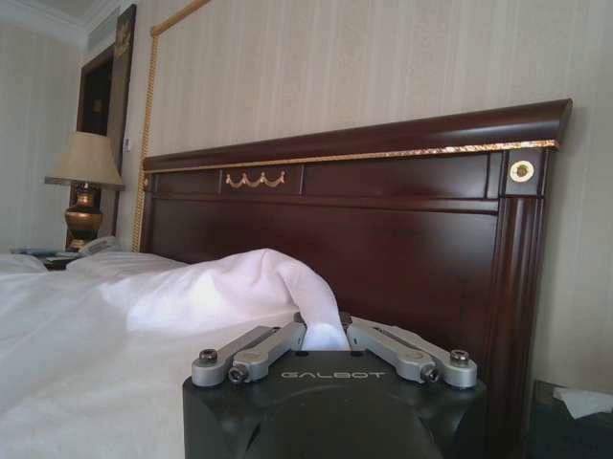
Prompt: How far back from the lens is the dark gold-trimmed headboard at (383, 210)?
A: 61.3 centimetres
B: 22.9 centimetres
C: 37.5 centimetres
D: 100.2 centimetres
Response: D

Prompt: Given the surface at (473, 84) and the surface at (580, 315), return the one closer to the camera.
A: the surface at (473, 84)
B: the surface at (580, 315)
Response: B

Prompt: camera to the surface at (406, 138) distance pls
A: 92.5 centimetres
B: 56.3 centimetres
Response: A

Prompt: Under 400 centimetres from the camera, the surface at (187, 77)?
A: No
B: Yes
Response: B

